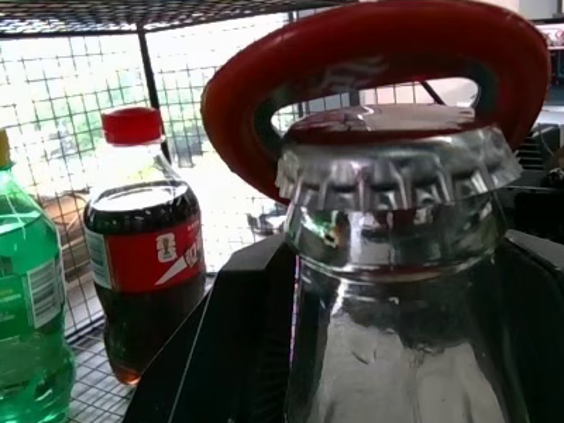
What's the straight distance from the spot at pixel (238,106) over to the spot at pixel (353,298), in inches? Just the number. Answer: 1.3
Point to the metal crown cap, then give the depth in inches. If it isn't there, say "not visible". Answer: (394,171), 2.8 inches
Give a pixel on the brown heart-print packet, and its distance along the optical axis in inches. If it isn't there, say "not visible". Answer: not visible
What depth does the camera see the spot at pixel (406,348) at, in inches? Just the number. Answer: 3.3
